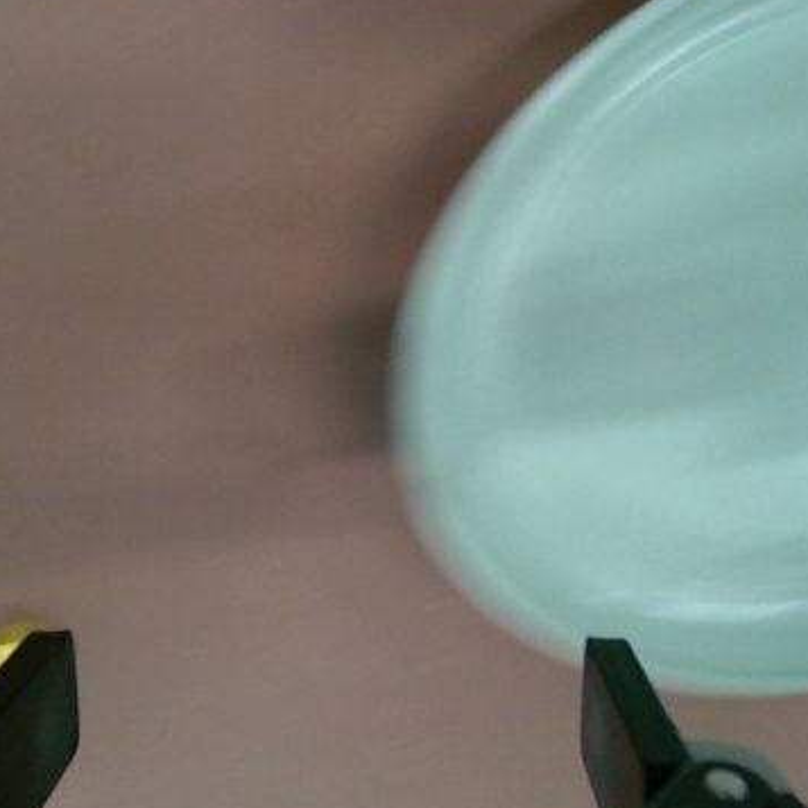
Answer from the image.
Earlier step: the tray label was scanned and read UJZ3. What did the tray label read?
The tray label read UJZ3.

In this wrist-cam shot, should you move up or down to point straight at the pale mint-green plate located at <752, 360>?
up

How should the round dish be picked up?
Grip gently by the rim.

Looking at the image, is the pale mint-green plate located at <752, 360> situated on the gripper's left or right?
right

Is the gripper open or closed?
The gripper is open.

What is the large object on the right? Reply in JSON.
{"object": "plate"}

